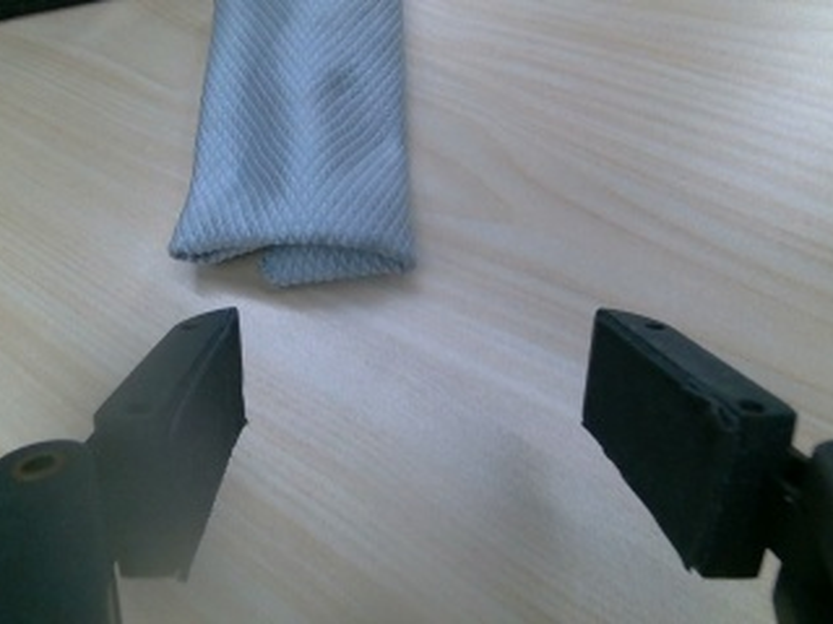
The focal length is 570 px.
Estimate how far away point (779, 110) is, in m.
0.177
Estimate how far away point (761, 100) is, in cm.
17.9
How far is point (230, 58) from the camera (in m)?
0.189
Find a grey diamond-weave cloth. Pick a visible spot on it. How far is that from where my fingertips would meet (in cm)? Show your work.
Where the fingertips would meet: pixel (411, 344), depth ≈ 11.2 cm
Grey diamond-weave cloth: pixel (300, 180), depth ≈ 15.9 cm
Ahead = object depth − fingertip depth = 15.9 − 11.2 = 4.7 cm
Right of the fingertips ≈ -2.7 cm
Down from the fingertips ≈ -4.3 cm
Distance = √(ahead² + right² + down²) = √(4.7² + (-2.7)² + (-4.3)²) = 6.9 cm
